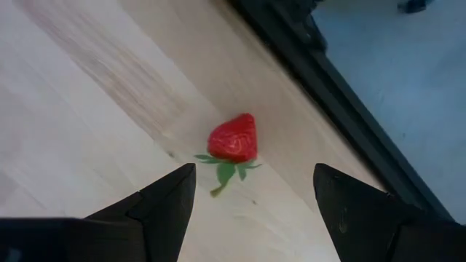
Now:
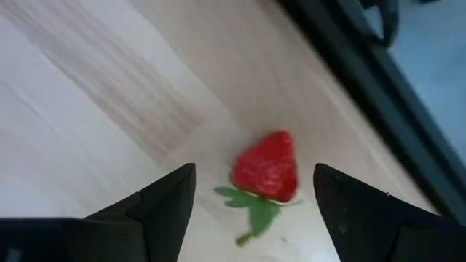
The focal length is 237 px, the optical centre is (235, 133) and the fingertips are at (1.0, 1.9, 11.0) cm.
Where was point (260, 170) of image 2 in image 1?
[228, 138]
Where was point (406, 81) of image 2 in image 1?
[342, 78]
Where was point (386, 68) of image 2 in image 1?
[324, 67]
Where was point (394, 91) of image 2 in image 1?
[333, 84]
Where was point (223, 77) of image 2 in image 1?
[202, 74]
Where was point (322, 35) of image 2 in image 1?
[273, 42]
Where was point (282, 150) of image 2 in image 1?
[246, 126]
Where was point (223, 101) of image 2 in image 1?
[203, 92]
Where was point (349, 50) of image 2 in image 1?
[294, 53]
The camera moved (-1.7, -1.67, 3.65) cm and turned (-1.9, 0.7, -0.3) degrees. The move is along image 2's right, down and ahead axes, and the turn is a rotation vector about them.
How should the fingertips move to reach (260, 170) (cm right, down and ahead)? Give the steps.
Match in image 1: (228, 138)
Lens distortion: small
With the camera's turn undone = (228, 138) rotated by (1.9, -0.7, 0.3) degrees = (225, 130)
Shift in y = 130 − 170 = -40 px
Pixels from centre = 130 − 133 = -3 px
Depth = (focal length × move down − pixels from centre × move ahead) ÷ shift = (237 × (-1.67) − (-3) × 3.65) ÷ (-40) = (-395.79 − (-10.95)) ÷ (-40) = -384.84 ÷ (-40) = 9.6 cm
Right of the camera = (x − centre x) × depth ÷ focal length = (260 − 235) × 9.6 ÷ 237 = 1.0 cm
Down from the camera = (y − centre y) × depth ÷ focal length = (170 − 133) × 9.6 ÷ 237 = 1.5 cm
From the fingertips = (right, down, depth) − fingertips = (1.0, 1.5, 9.6) − (1.0, 1.9, 11.0) = (0.0, -0.4, -1.4) cm
Between the fingers? yes
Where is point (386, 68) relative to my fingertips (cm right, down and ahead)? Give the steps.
Match in image 1: (324, 67)
Lens distortion: small
With the camera's turn undone = (324, 67) rotated by (1.9, -0.7, 0.3) degrees = (322, 59)
Shift in x = 322 − 386 = -64 px
Pixels from centre = 322 − 235 = 87 px
Depth = (focal length × move right − pixels from centre × move ahead) ÷ shift = (237 × (-1.7) − 87 × 3.65) ÷ (-64) = (-402.9 − 317.55) ÷ (-64) = -720.45 ÷ (-64) = 11.3 cm
Right of the camera = (x − centre x) × depth ÷ focal length = (386 − 235) × 11.3 ÷ 237 = 7.2 cm
Down from the camera = (y − centre y) × depth ÷ focal length = (68 − 133) × 11.3 ÷ 237 = -3.1 cm
From the fingertips = (right, down, depth) − fingertips = (7.2, -3.1, 11.3) − (1.0, 1.9, 11.0) = (6.2, -5.0, 0.3) cm
Between the fingers? no
